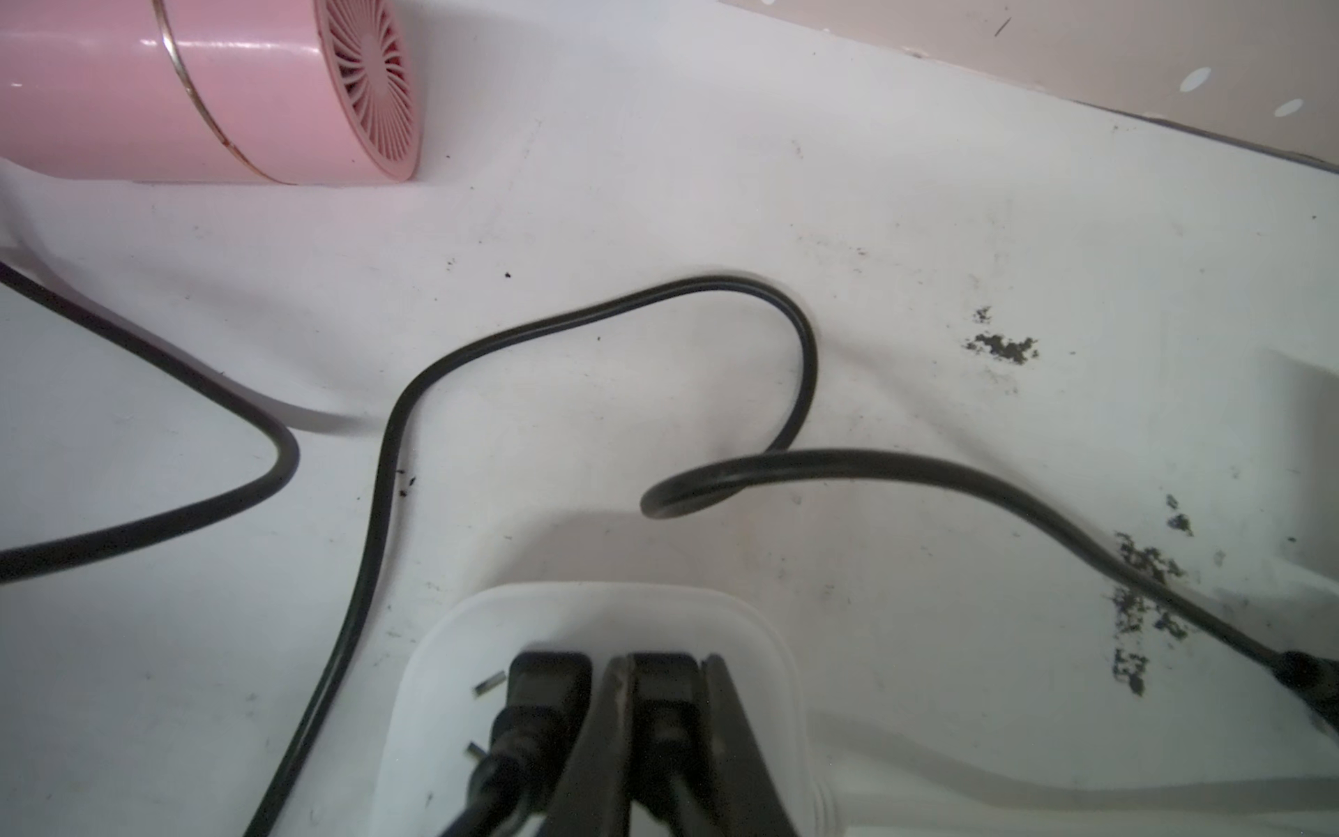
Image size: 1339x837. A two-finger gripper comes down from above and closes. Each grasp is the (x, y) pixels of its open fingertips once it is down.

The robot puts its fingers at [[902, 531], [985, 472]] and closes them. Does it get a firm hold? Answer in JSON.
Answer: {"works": false, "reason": "finger_hits_object"}

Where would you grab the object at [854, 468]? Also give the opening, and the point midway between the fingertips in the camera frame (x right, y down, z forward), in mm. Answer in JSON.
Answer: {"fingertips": [[937, 442], [954, 564]], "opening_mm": 29, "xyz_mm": [70, 21, 118]}

